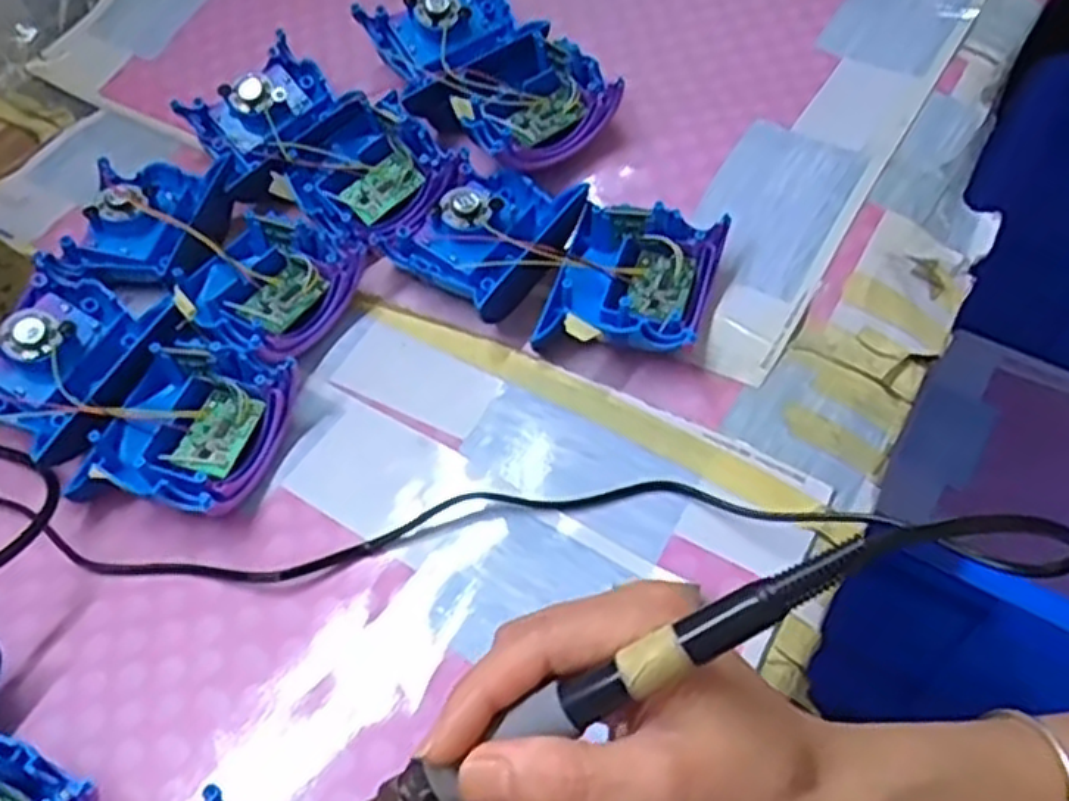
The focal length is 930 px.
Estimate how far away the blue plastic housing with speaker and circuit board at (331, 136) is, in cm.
53.6
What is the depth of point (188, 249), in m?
0.484
